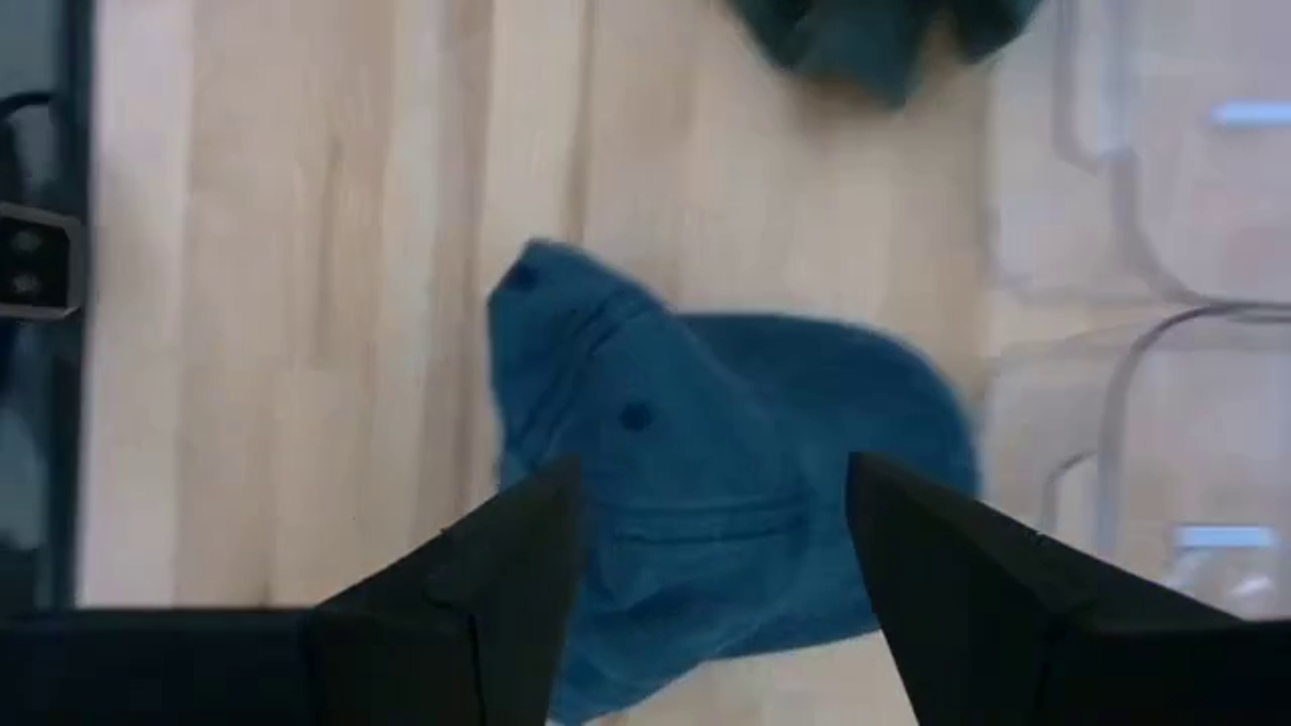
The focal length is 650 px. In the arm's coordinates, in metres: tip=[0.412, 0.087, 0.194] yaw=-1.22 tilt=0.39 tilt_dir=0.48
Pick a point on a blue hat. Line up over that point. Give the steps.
Blue hat: pixel (715, 410)
Spot straight below the gripper: (699, 429)
Offset right in the picture: about 0.007 m
Offset up in the picture: about 0.006 m
Picture right, in the arm's axes = (cos(yaw), sin(yaw)) = (cos(-1.22), sin(-1.22)) = (0.344, -0.939)
Picture up, in the arm's axes = (-sin(yaw), cos(yaw)) = (0.939, 0.344)
Move = offset right * picture right + offset up * picture up = 0.007 * (0.344, -0.939) + 0.006 * (0.939, 0.344) = (0.008, -0.005) m
Goal = tip + move = (0.412, 0.087) + (0.008, -0.005) = (0.420, 0.082) m
Distance to move = sqrt(0.008^2 + (-0.005)^2) = 0.009 m
Lined up to begin with (within 0.02 m)? 0.009 < 0.02, so yes
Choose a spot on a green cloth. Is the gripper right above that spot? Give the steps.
Green cloth: pixel (832, 39)
Spot straight below the gripper: (699, 429)
Offset right in the picture: about 0.053 m
Offset up in the picture: about 0.153 m
Picture right, in the arm's axes = (cos(yaw), sin(yaw)) = (cos(-1.22), sin(-1.22)) = (0.344, -0.939)
Picture up, in the arm's axes = (-sin(yaw), cos(yaw)) = (0.939, 0.344)
Move = offset right * picture right + offset up * picture up = 0.053 * (0.344, -0.939) + 0.153 * (0.939, 0.344) = (0.162, 0.003) m
Goal = tip + move = (0.412, 0.087) + (0.162, 0.003) = (0.574, 0.090) m
Distance to move = sqrt(0.162^2 + 0.003^2) = 0.162 m
Lined up (within 0.02 m)? 0.162 >= 0.02, so no
